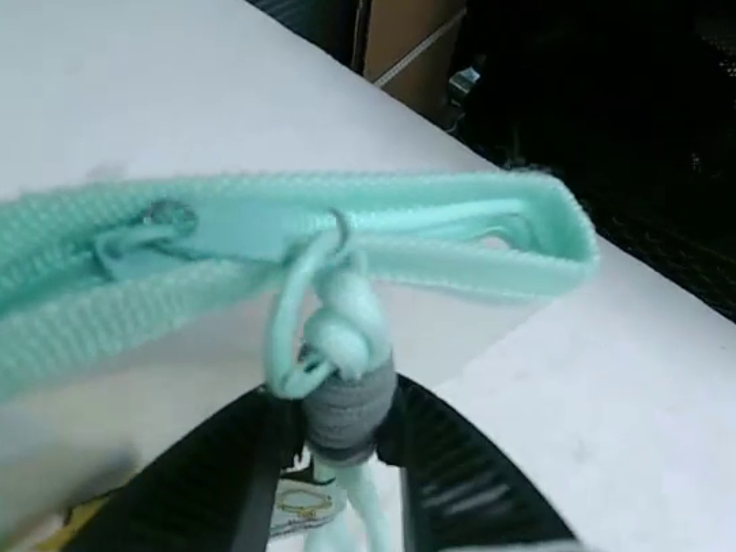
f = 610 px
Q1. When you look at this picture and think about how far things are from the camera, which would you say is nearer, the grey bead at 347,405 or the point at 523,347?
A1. It's the grey bead at 347,405.

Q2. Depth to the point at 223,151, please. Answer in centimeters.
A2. Roughly 42.5 centimeters from the viewpoint.

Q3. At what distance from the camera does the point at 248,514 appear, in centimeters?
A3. Maybe 9.3 centimeters.

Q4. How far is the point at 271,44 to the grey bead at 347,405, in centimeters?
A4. Around 45.1 centimeters.

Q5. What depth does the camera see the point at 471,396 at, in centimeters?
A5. The camera is 35.2 centimeters from the point at 471,396.

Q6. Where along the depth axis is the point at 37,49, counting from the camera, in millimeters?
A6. It's 451 millimeters away.

